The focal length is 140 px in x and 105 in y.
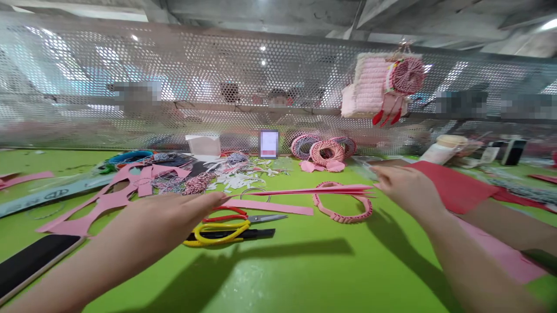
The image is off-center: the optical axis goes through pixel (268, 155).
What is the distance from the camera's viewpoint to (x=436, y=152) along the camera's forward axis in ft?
1.92

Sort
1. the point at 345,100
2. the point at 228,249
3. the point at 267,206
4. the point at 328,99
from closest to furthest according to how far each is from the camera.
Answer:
the point at 228,249 < the point at 267,206 < the point at 345,100 < the point at 328,99

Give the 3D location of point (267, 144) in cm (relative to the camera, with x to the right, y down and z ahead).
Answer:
(-0.5, -6.2, 57.9)

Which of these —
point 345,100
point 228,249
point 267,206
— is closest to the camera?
point 228,249

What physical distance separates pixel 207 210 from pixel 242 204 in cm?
23.0

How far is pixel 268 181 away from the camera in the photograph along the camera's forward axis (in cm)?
45.8

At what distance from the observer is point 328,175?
512mm

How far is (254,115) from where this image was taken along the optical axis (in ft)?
3.62

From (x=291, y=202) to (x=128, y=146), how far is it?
0.77m

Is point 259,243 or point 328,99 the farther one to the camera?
point 328,99

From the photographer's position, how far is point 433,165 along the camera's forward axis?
22.52 inches

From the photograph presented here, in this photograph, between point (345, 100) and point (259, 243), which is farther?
point (345, 100)

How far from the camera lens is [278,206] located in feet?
1.19

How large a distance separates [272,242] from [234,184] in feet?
0.76

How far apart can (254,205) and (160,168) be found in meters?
0.37

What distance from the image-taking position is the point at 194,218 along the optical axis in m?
0.13

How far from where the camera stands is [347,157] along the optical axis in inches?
24.31

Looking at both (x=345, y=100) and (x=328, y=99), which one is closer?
(x=345, y=100)

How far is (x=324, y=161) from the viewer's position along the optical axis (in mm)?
554

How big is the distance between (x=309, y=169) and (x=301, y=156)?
0.307 ft

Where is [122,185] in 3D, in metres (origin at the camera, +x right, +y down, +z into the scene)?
(-0.415, 0.115, 0.389)

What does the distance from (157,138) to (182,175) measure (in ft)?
1.45

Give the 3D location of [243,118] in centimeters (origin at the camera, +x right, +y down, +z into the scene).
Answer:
(-20.7, -39.4, 110.5)
